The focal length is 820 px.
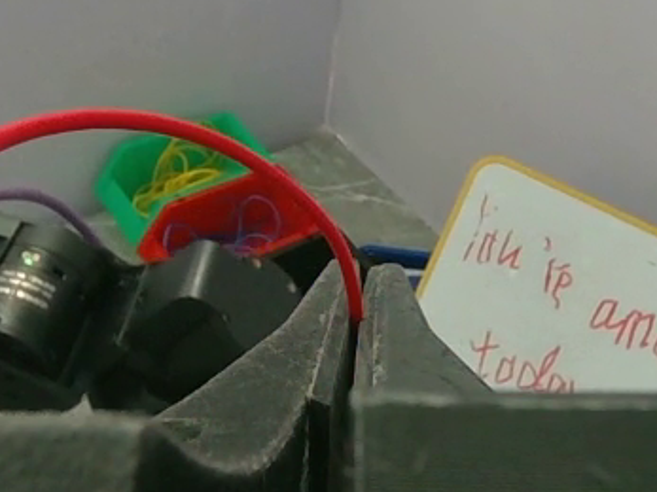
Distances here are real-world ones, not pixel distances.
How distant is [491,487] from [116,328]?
0.37 metres

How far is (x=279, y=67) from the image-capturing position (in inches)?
41.68

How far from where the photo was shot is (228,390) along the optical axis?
0.291ft

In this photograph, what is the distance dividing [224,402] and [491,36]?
79.3 cm

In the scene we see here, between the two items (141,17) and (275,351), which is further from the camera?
(141,17)

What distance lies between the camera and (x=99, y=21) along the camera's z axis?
34.71 inches

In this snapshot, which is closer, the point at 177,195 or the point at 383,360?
the point at 383,360

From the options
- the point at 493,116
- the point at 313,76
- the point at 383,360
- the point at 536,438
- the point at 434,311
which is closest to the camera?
the point at 536,438

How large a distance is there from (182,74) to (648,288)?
593 millimetres

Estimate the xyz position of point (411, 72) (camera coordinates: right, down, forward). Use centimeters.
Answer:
(10.0, -20.6, 96.0)

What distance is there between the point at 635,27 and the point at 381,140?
0.44m

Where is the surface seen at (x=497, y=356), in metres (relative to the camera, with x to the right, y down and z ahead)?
(0.149, 0.096, 0.721)

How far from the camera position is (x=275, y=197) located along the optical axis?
95.7 centimetres

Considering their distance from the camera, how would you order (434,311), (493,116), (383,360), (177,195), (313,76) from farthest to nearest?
(313,76) > (177,195) > (493,116) > (434,311) > (383,360)

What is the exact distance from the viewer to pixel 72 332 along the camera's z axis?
0.39 m

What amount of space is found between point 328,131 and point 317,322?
105.8 centimetres

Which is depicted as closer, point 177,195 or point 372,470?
point 372,470

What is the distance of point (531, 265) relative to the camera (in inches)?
27.68

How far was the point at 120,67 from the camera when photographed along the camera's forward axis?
3.056 ft

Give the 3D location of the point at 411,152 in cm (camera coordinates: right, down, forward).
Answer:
(10.5, -11.8, 101.4)

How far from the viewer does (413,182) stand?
1.03 m

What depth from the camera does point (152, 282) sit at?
38.7cm

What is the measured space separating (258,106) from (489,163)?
0.45 metres
